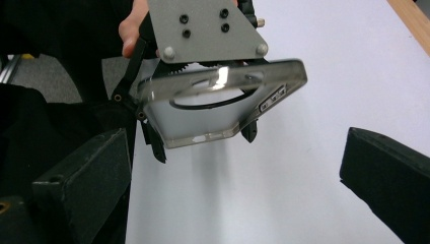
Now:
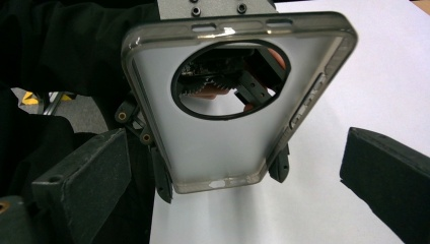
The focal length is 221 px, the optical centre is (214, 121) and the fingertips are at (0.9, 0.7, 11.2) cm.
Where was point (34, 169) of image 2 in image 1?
[14, 145]
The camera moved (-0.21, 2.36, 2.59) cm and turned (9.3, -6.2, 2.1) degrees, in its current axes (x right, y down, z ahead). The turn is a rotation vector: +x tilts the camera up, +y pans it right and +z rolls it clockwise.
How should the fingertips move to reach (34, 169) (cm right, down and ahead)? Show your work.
Match in image 1: (14, 145)
Lens distortion: small
With the camera's turn undone = (14, 145) rotated by (-9.3, 6.2, -2.1) degrees = (50, 185)
Parallax in x = 50 - 34 = 16 px
Pixels from centre = 50 - 214 = -164 px
Depth = (focal length · move right - pixels from centre · move ahead) / parallax = (221 · (-0.21) - (-164) · 2.59) / 16 = (-46.41 - (-424.76)) / 16 = 378.35 / 16 = 23.6 cm
Right of the camera ≈ -19.4 cm
Down from the camera ≈ 5.1 cm
From the fingertips = (right, down, depth) - fingertips = (-19.4, 5.1, 23.6) - (0.9, 0.7, 11.2) = (-20.3, 4.4, 12.4) cm
If I closed now, would that point be between the fingertips? no
